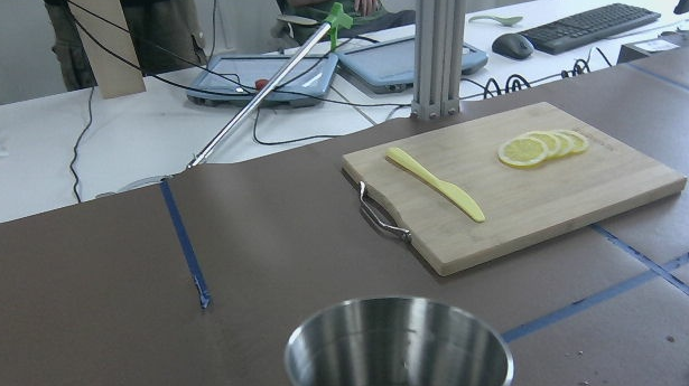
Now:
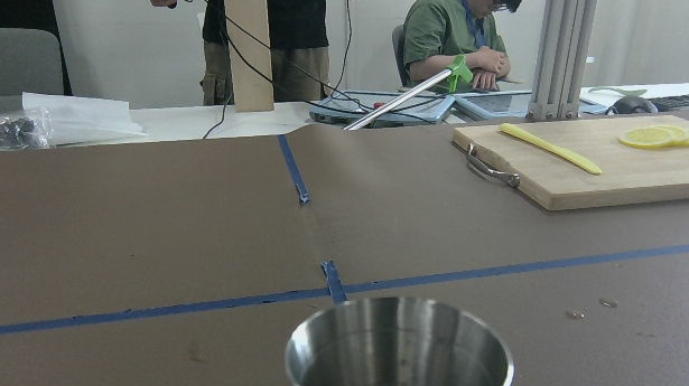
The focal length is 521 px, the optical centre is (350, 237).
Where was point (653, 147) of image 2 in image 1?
[530, 166]
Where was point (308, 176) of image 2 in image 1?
[203, 255]
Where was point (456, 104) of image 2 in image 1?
[340, 63]
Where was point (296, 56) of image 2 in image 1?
[157, 11]
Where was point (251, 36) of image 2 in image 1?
[101, 18]
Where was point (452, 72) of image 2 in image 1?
[331, 25]
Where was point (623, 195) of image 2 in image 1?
[505, 247]
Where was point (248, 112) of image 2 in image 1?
[117, 97]
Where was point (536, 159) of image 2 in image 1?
[424, 203]
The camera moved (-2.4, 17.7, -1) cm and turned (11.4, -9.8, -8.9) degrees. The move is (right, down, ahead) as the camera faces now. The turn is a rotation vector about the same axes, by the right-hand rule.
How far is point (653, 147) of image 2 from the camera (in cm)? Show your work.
In image 1: (530, 166)
Lens distortion: small
With the camera's turn undone = (530, 166) rotated by (-11.4, 9.8, 8.9) degrees = (638, 307)
Parallax in y = 307 - 147 = 160 px
Pixels from centre = 307 - 237 = 70 px
Depth = (focal length * move down - pixels from centre * move ahead) / parallax = (521 * 17.7 - 70 * (-1)) / 160 = (9221.7 - (-70)) / 160 = 9291.7 / 160 = 58.1 cm
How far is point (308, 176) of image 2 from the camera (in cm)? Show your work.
In image 1: (203, 255)
Lens distortion: small
With the camera's turn undone = (203, 255) rotated by (-11.4, 9.8, 8.9) degrees = (284, 342)
Parallax in y = 342 - 176 = 166 px
Pixels from centre = 342 - 237 = 105 px
Depth = (focal length * move down - pixels from centre * move ahead) / parallax = (521 * 17.7 - 105 * (-1)) / 166 = (9221.7 - (-105)) / 166 = 9326.7 / 166 = 56.2 cm
